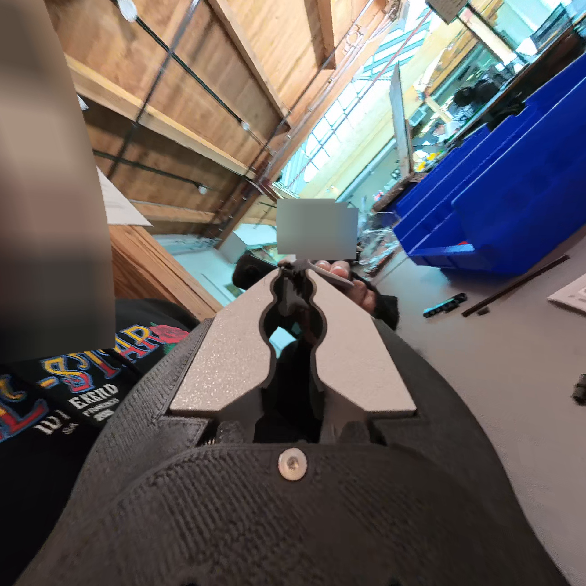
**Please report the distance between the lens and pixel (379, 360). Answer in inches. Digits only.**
3.0

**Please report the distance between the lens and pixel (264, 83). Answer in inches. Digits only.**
135.1

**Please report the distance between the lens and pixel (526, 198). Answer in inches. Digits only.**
9.0

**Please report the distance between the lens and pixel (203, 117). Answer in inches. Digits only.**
132.5

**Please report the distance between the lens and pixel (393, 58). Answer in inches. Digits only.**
184.3

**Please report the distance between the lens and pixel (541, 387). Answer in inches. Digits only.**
6.0

